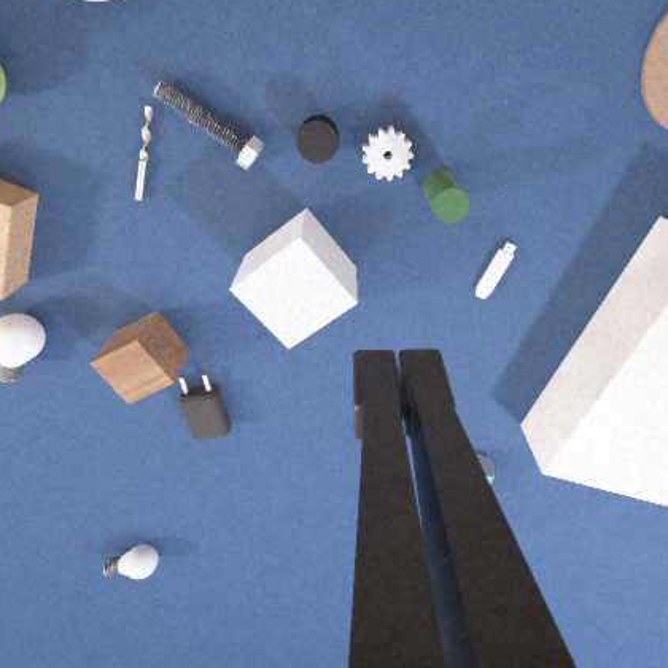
The gear @ x=390, y=161 lies at roughly 12.0 inches from the camera.
In this image, the plug @ x=495, y=271 is behind the block @ x=296, y=280 by roughly 1.9 inches.
Relative to the camera, the bolt @ x=209, y=124 sits at a depth of 11.7 inches.
Between the cap @ x=317, y=139 and pixel x=431, y=256, the one that lies farther from the camera is pixel x=431, y=256.
The estimated depth of pixel x=455, y=369 from the camera is 16.0 inches.
The z-distance from the camera to the cylinder @ x=446, y=196 is 11.1 inches.
Between pixel x=27, y=291 and pixel x=352, y=137, the one that lies farther from the camera is pixel x=27, y=291.
